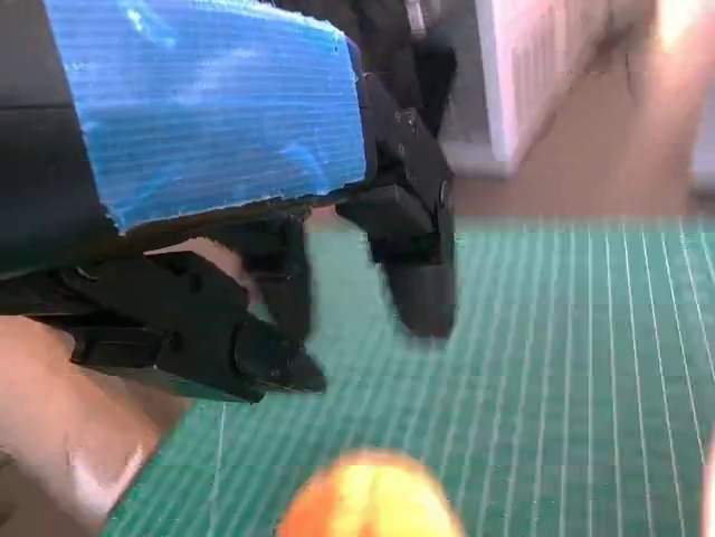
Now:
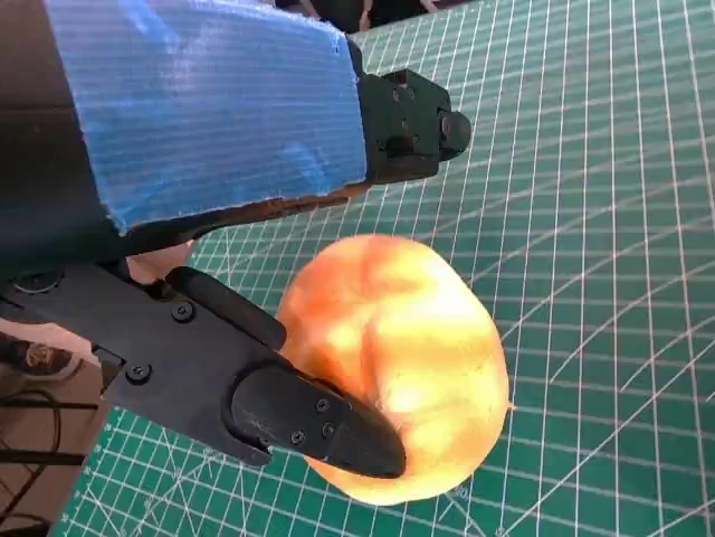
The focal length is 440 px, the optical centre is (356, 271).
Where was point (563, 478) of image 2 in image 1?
out of view
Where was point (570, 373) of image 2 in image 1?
out of view
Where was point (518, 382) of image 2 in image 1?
out of view
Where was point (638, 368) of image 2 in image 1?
out of view
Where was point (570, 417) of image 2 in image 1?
out of view
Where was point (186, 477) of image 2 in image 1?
out of view
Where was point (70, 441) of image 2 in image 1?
out of view
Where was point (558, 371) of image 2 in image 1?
out of view
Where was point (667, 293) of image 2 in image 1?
out of view
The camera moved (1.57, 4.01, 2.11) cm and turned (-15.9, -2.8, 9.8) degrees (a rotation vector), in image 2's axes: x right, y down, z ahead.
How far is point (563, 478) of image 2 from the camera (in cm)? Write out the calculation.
In image 1: out of view, so can't triangulate
Estimated depth ≈ 12.6 cm
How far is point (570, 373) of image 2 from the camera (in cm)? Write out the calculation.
In image 1: out of view, so can't triangulate
Estimated depth ≈ 14.1 cm
